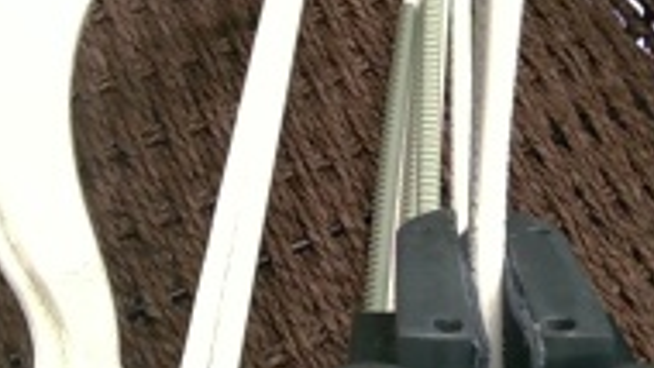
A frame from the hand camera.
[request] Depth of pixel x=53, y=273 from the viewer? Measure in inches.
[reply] 5.8 in.
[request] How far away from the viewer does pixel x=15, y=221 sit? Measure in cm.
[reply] 14.7 cm.
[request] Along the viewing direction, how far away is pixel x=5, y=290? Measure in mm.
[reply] 209 mm.
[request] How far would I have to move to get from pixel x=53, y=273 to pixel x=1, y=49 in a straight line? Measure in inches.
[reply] 1.8 in.
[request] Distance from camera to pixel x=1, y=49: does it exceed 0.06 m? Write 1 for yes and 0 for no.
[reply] 1
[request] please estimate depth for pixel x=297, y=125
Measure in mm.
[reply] 241 mm.
